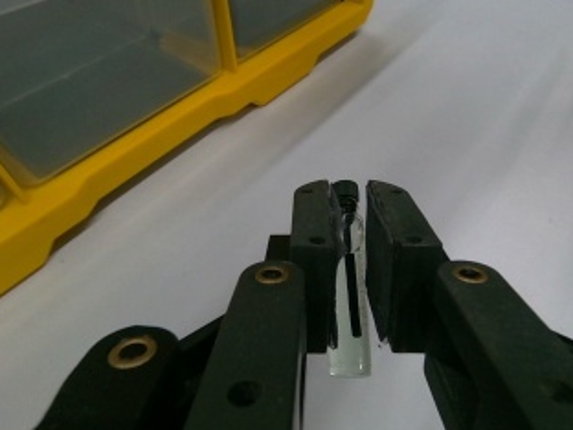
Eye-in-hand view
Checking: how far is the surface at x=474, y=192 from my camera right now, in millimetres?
The camera is 198mm from the surface at x=474, y=192.
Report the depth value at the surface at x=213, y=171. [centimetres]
About 21.3cm.
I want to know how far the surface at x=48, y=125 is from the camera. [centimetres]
About 16.6cm from the camera.
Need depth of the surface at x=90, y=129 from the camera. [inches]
The surface at x=90, y=129 sits about 7.1in away.
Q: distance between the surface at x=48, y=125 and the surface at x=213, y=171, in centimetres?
Approximately 7.4cm.
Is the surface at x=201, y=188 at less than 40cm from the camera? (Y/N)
Y
